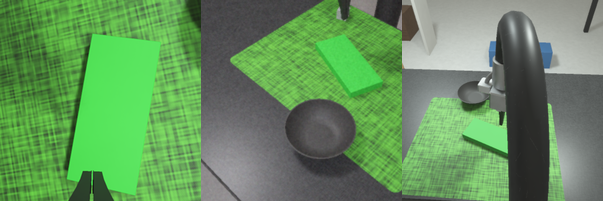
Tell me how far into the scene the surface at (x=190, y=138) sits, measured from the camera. 0.240 m
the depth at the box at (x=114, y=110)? 0.226 m
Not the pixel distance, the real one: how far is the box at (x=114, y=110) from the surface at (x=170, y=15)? 0.157 m
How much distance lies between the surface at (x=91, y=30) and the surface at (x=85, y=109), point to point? 0.120 m
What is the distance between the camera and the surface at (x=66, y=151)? 0.251 m
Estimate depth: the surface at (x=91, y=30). 0.256 m
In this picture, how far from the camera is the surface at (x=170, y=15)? 0.249 m
